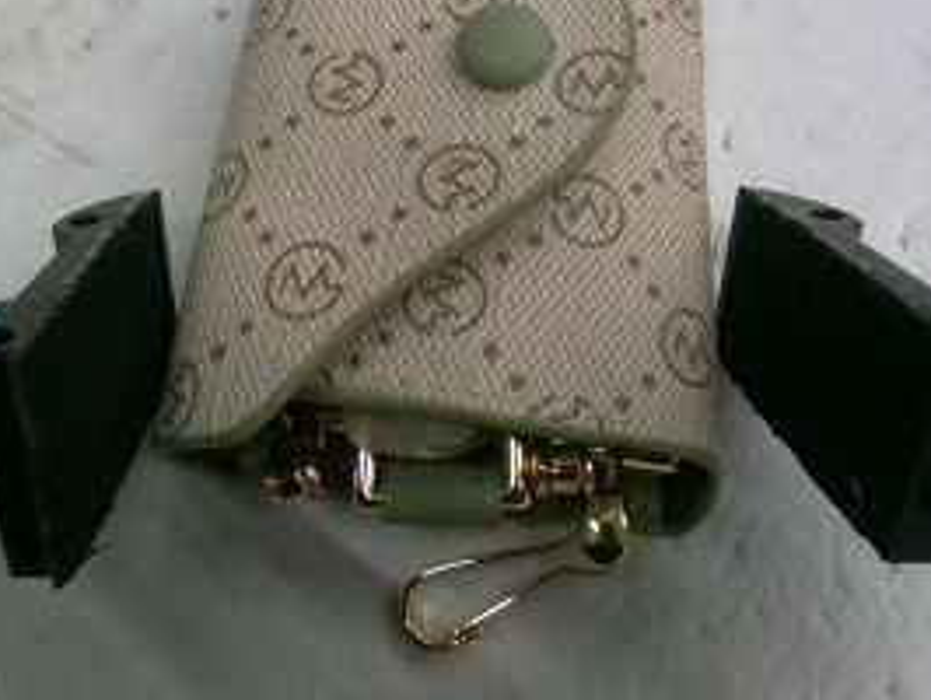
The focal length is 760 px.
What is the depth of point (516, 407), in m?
0.072
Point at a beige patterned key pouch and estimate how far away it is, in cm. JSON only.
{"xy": [449, 292], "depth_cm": 7.6}
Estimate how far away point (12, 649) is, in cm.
8.5
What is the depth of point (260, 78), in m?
0.087
